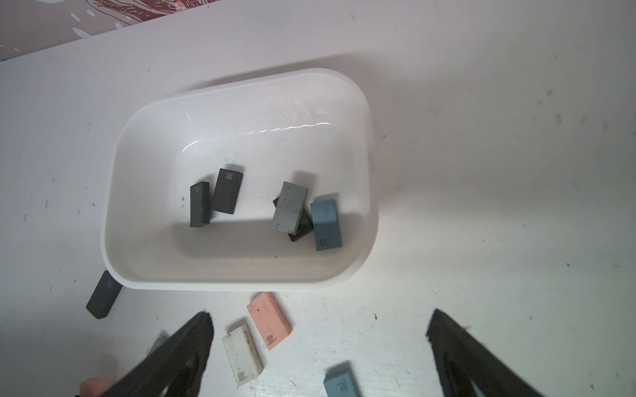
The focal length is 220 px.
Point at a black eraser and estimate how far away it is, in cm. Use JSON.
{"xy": [228, 181], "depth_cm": 24.5}
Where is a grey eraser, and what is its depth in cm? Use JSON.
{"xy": [292, 197], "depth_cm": 21.6}
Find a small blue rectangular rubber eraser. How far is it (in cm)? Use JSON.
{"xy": [339, 383], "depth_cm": 19.2}
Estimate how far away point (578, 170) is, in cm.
19.1
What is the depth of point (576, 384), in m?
0.168
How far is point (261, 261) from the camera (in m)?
0.233
